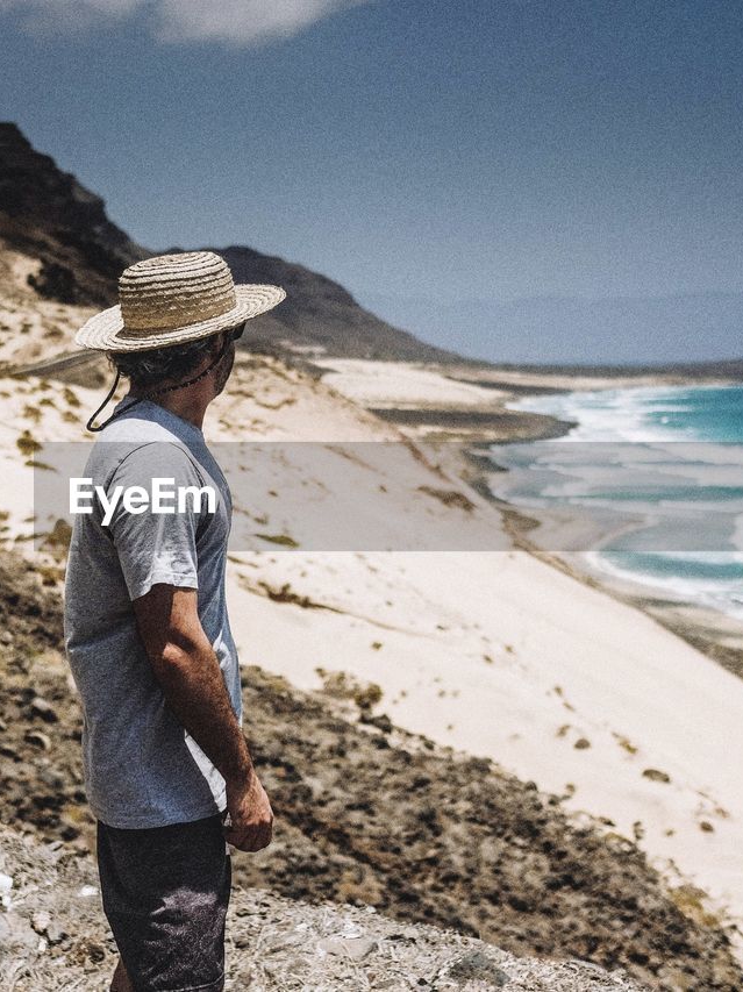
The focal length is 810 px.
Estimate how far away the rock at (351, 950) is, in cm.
413.3
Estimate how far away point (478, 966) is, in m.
3.877
